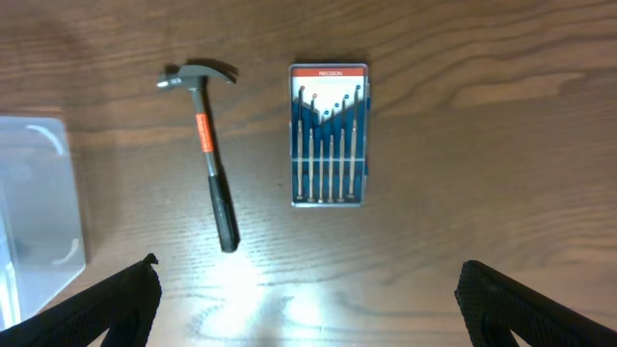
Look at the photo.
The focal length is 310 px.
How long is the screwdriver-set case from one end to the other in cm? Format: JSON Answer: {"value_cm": 13.2}
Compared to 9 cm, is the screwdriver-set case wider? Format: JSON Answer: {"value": false}
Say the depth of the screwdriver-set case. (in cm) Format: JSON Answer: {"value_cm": 28.5}
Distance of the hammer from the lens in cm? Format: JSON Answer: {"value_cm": 27.4}
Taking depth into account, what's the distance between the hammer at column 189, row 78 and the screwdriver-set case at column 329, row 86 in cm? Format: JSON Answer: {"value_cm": 12.4}
